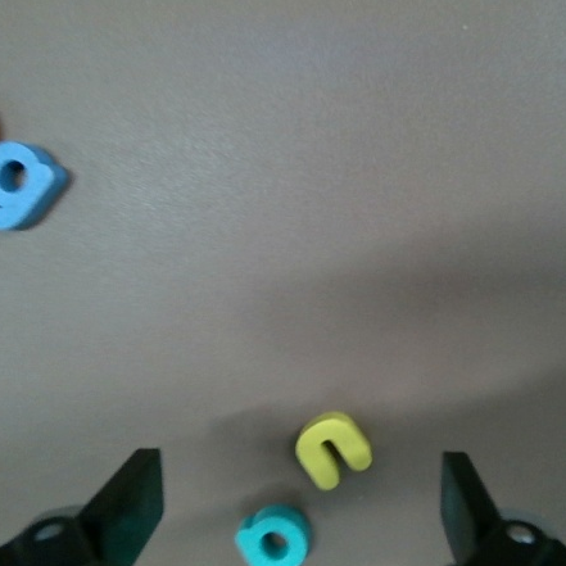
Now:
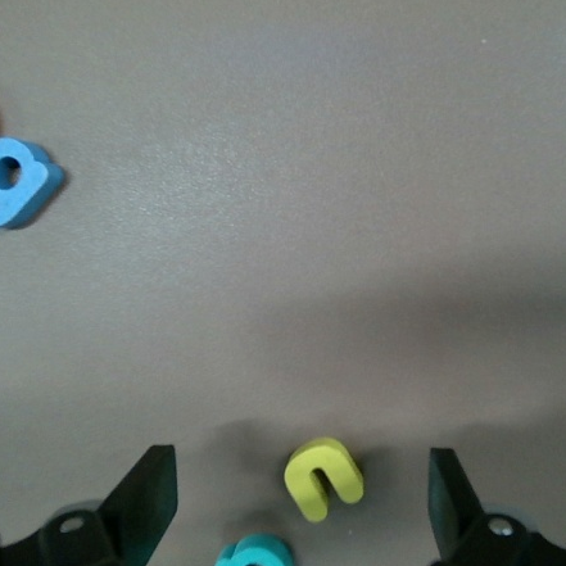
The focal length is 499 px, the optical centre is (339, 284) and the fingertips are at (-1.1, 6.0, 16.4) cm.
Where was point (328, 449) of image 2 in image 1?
[336, 422]
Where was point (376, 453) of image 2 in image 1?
[382, 424]
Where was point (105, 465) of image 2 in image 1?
[124, 451]
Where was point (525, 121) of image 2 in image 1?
[507, 102]
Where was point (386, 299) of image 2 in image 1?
[384, 278]
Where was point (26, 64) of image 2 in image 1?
[22, 69]
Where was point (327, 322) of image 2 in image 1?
[329, 303]
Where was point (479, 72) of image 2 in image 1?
[462, 57]
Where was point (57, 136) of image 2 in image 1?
[58, 138]
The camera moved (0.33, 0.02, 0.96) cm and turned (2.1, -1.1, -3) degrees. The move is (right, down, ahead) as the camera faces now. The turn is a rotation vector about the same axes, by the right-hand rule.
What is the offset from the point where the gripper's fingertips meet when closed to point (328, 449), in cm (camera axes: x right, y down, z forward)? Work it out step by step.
Match in image 1: (336, 422)
Lens distortion: small
Without the rotation = (336, 422) rotated by (-2.1, 1.1, 3) degrees = (338, 442)
Parallax in x = 338 − 328 = 10 px
Pixels from centre = 338 − 339 = -1 px
Depth = (focal length × move right − pixels from centre × move ahead) / parallax = (499 × 0.33 − (-1) × 0.96) / 10 = (164.67 − (-0.96)) / 10 = 165.63 / 10 = 16.6 cm
Right of the camera = (x − centre x) × depth / focal length = (328 − 339) × 16.6 / 499 = -0.4 cm
Down from the camera = (y − centre y) × depth / focal length = (449 − 284) × 16.6 / 499 = 5.5 cm
Offset = (right, down, depth) − fingertips = (-0.4, 5.5, 16.6) − (-1.1, 6.0, 16.4) = (0.7, -0.5, 0.2) cm
Between the fingers? yes
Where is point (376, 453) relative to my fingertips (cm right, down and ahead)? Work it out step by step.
Match in image 1: (382, 424)
Lens distortion: small
Without the rotation = (382, 424) rotated by (-2.1, 1.1, 3) degrees = (384, 447)
Parallax in x = 384 − 376 = 8 px, too small to triangulate
Depth ≈ 17.6 cm
Right of the camera = (x − centre x) × depth / focal length = (376 − 339) × 17.6 / 499 = 1.3 cm
Down from the camera = (y − centre y) × depth / focal length = (453 − 284) × 17.6 / 499 = 6.0 cm
Offset = (right, down, depth) − fingertips = (1.3, 6.0, 17.6) − (-1.1, 6.0, 16.4) = (2.4, 0.0, 1.2) cm
Between the fingers? maybe
